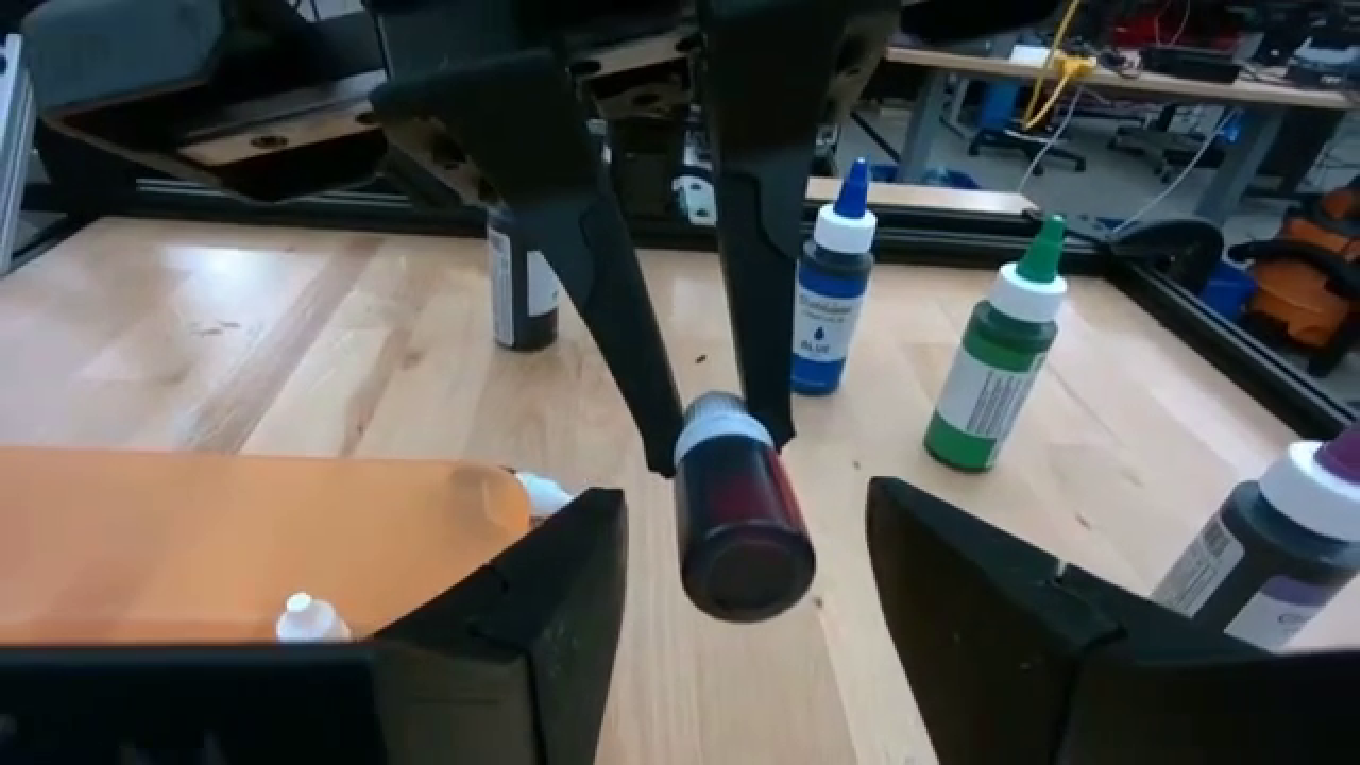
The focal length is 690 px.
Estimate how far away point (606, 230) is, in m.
0.118
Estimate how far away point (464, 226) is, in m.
0.468
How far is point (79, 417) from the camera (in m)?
0.292
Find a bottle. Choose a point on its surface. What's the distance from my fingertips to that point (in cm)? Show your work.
Where the fingertips would meet: pixel (752, 503), depth ≈ 10.9 cm
Bottle: pixel (1012, 328), depth ≈ 27.8 cm
Ahead = object depth − fingertip depth = 27.8 − 10.9 = 16.9 cm
Right of the fingertips ≈ 12.2 cm
Down from the fingertips ≈ -4.2 cm
Straight-line distance = √(ahead² + right² + down²) = √(16.9² + 12.2² + (-4.2)²) = 21.3 cm
